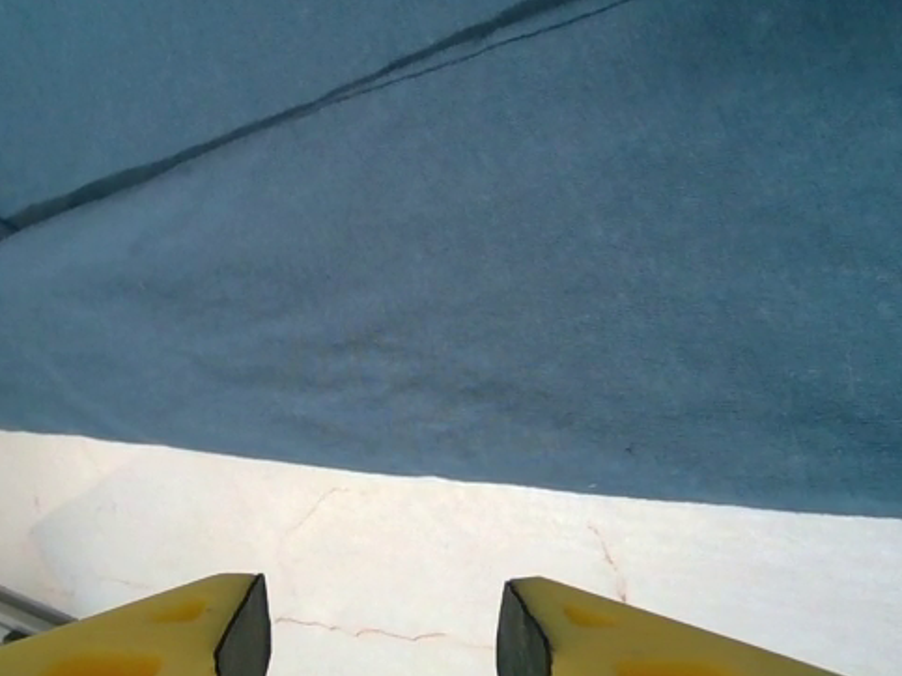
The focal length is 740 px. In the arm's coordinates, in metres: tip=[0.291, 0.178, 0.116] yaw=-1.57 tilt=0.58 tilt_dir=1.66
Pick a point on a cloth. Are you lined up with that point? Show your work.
Cloth: at (632, 236)
Spot straight below the gripper: (627, 309)
Error right in the picture ≈ -0.002 m
Error up in the picture ≈ 0.018 m
Picture right, in the arm's axes = (cos(yaw), sin(yaw)) = (cos(-1.57), sin(-1.57)) = (0.001, -1.000)
Picture up, in the arm's axes = (-sin(yaw), cos(yaw)) = (1.000, 0.001)
Move = error right · picture right + error up · picture up = -0.002 · (0.001, -1.000) + 0.018 · (1.000, 0.001) = (0.018, 0.002) m
New position = tip + move = (0.291, 0.178) + (0.018, 0.002) = (0.309, 0.180) m
Length of the move = √(0.018² + 0.002²) = 0.018 m
Lined up (within 0.02 m)? 0.018 < 0.02, so yes
